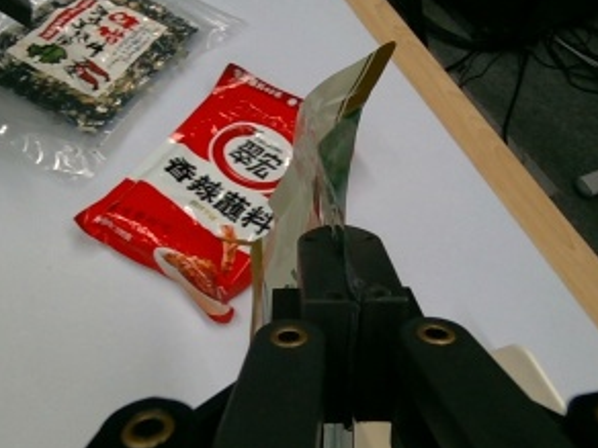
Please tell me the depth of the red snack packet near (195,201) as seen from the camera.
About 38.1 cm from the camera.

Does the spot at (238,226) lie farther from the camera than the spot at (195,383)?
yes

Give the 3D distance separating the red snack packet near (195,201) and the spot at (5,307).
Just about 16.3 cm.

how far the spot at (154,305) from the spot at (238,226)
9.3 cm

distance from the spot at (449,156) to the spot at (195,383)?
About 33.0 cm apart.

